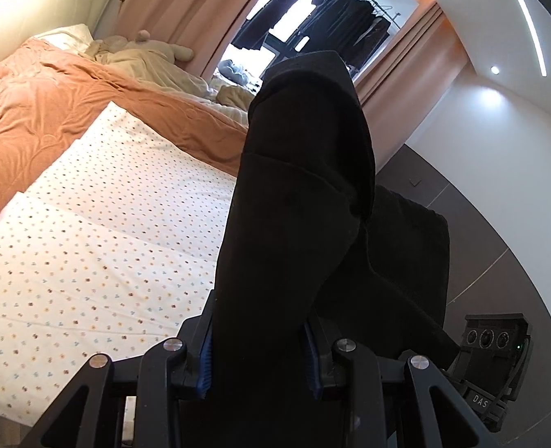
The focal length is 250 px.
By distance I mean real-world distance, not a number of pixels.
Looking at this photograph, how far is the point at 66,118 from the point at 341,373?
854 mm

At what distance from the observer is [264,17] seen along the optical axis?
1428 millimetres

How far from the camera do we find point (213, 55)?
4.058ft

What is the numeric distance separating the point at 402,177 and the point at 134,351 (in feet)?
7.33

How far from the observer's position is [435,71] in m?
1.56

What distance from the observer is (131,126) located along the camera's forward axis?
685 mm

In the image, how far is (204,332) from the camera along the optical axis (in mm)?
85

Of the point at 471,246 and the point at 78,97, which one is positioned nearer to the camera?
the point at 78,97

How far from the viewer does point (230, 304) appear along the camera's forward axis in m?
0.09

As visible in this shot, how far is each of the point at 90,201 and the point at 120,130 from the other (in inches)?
12.92

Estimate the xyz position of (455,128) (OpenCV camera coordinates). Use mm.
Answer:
(1600, -853, 1681)

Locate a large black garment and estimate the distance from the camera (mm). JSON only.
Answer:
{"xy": [300, 210], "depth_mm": 88}

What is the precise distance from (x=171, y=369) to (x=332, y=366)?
0.170 feet

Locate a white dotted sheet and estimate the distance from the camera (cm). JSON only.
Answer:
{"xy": [95, 243], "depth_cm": 40.7}

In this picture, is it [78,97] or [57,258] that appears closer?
[57,258]

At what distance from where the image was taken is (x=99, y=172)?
538 mm

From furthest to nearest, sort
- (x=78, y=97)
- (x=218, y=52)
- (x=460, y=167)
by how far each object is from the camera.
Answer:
(x=460, y=167), (x=218, y=52), (x=78, y=97)

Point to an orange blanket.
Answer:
(14, 133)

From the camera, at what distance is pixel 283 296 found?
9.1 cm

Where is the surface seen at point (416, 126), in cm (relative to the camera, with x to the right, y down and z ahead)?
(130.3, -90.0, 192.0)
